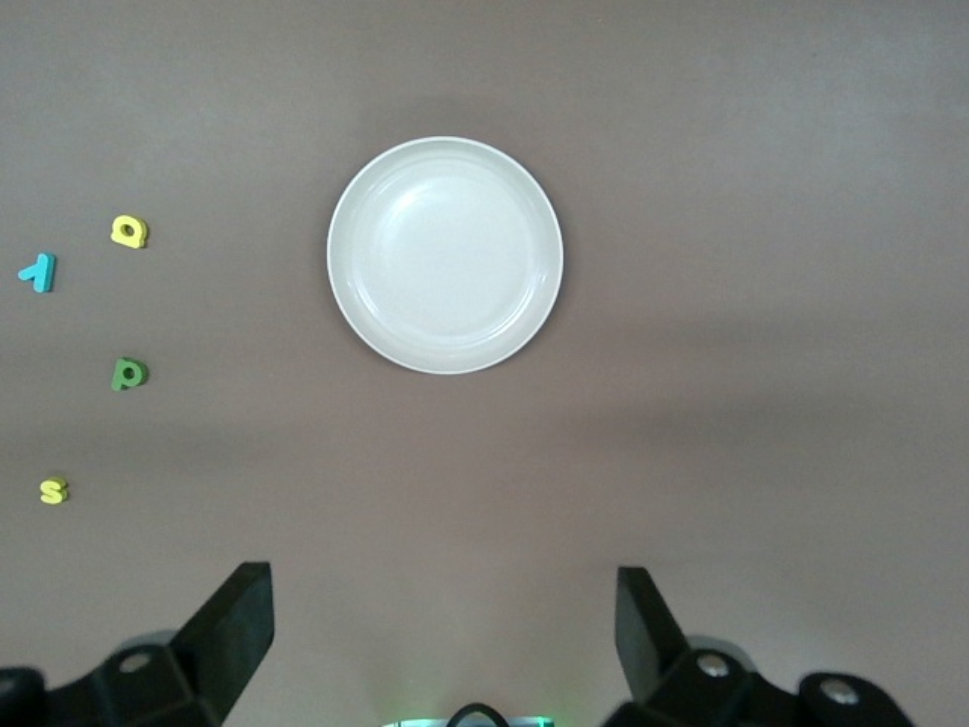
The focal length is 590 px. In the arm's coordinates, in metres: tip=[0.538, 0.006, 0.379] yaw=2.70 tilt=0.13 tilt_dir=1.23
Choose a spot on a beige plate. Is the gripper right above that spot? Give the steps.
Beige plate: at (445, 255)
Spot straight below the gripper: (466, 331)
Error right in the image ≈ -0.016 m
Error up in the image ≈ 0.068 m
Image right, in the arm's axes = (cos(yaw), sin(yaw)) = (cos(2.70), sin(2.70)) = (-0.904, 0.427)
Image up, in the arm's axes = (-sin(yaw), cos(yaw)) = (-0.427, -0.904)
Move = error right × image right + error up × image up = -0.016 × (-0.904, 0.427) + 0.068 × (-0.427, -0.904) = (-0.015, -0.068) m
Goal = tip + move = (0.538, 0.006) + (-0.015, -0.068) = (0.523, -0.062) m
Length of the move = √((-0.015)² + (-0.068)²) = 0.070 m
Lined up (within 0.02 m)? 0.070 ≥ 0.02, so no
